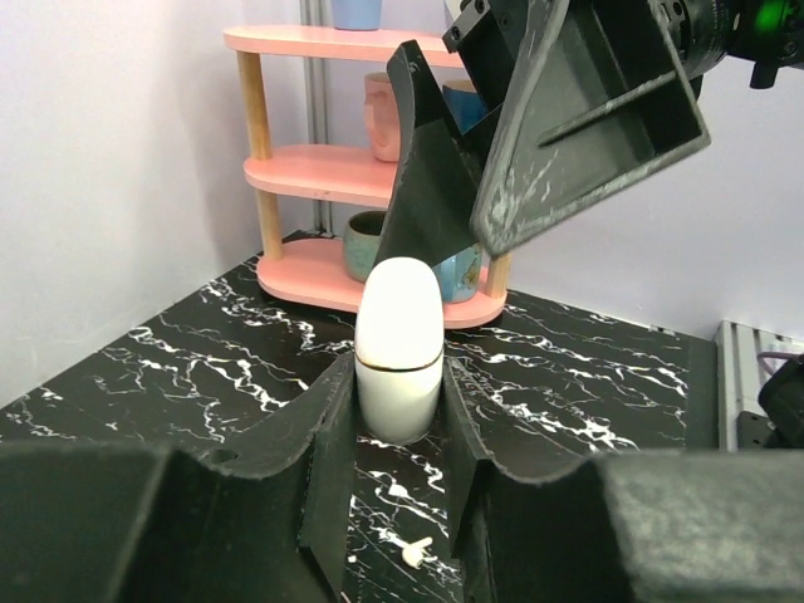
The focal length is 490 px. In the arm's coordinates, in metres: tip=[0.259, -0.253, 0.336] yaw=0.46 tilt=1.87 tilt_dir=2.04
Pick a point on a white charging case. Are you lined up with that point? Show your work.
White charging case: at (400, 314)
Going straight down, the gripper lands at: (397, 369)
Error right in the image ≈ 0.001 m
Error up in the image ≈ -0.015 m (as if seen from straight overhead; perspective puts the point's pixel above the landing spot)
Image right, in the arm's axes = (cos(yaw), sin(yaw)) = (cos(0.46), sin(0.46)) = (0.896, 0.444)
Image up, in the arm's axes = (-sin(yaw), cos(yaw)) = (-0.444, 0.896)
Move = error right * image right + error up * image up = 0.001 * (0.896, 0.444) + (-0.015) * (-0.444, 0.896) = (0.008, -0.013) m
New position = tip + move = (0.259, -0.253) + (0.008, -0.013) = (0.267, -0.266) m
Distance to move = sqrt(0.008^2 + (-0.013)^2) = 0.015 m
Lined up (within 0.02 m)? 0.015 < 0.02, so yes
